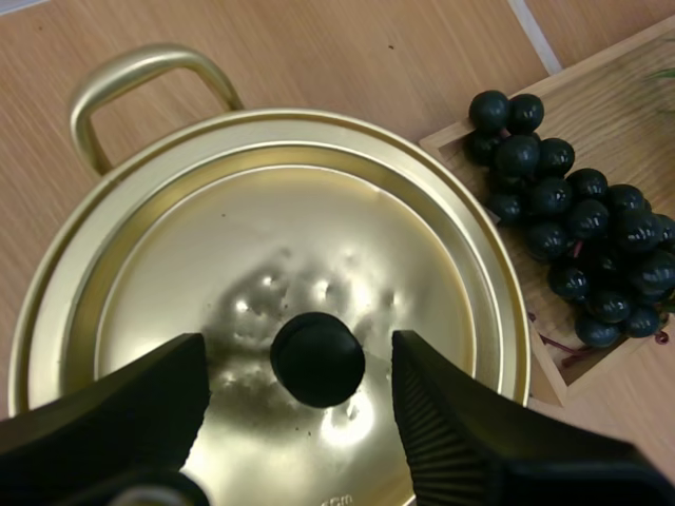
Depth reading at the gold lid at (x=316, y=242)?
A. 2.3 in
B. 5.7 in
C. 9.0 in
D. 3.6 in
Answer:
B. 5.7 in
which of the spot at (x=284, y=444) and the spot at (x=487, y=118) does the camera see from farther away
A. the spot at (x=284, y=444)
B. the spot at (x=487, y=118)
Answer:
B. the spot at (x=487, y=118)
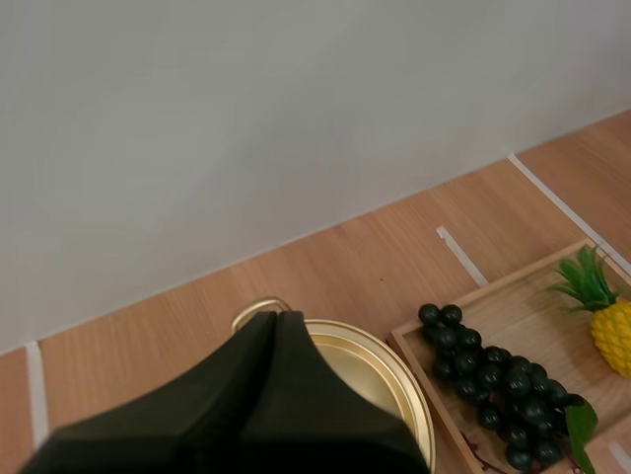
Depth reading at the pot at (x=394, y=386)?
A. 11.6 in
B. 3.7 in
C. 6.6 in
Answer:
A. 11.6 in
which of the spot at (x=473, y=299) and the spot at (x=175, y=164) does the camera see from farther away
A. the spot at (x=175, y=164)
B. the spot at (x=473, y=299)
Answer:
B. the spot at (x=473, y=299)
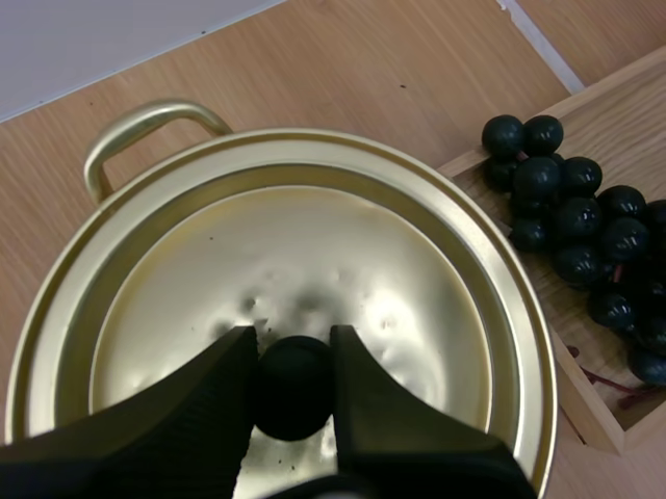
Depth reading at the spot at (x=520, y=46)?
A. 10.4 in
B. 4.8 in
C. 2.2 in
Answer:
A. 10.4 in
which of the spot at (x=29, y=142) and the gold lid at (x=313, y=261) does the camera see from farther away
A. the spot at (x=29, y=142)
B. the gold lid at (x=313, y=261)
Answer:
A. the spot at (x=29, y=142)
